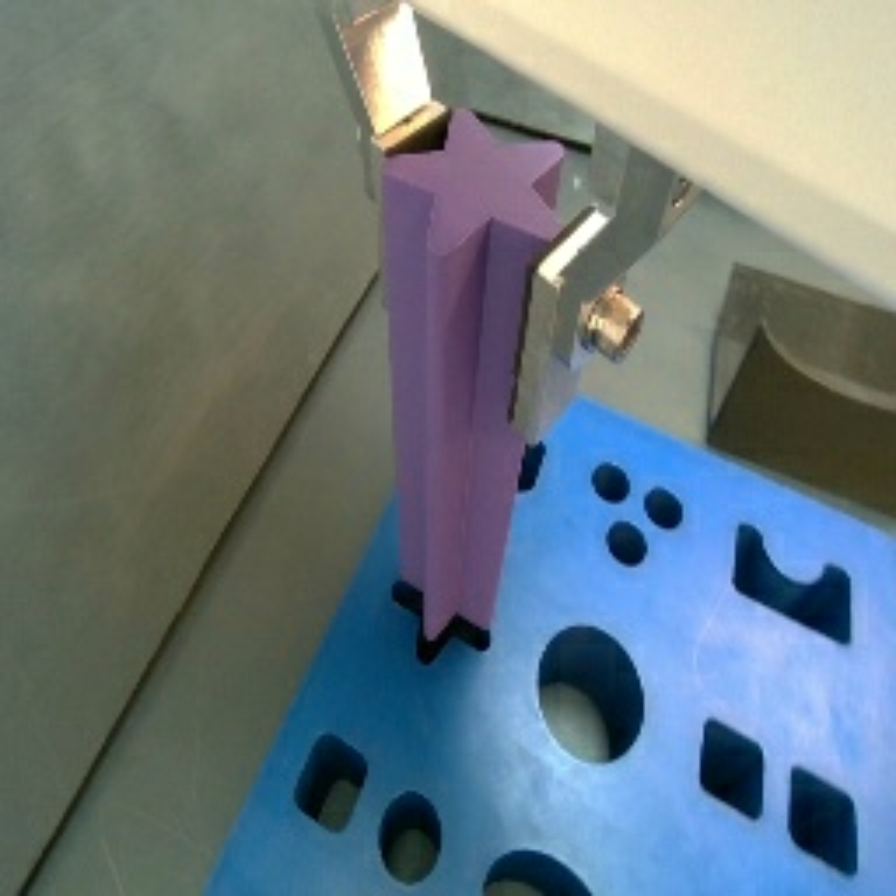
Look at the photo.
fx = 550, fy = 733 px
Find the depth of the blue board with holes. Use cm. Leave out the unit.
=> 22.6
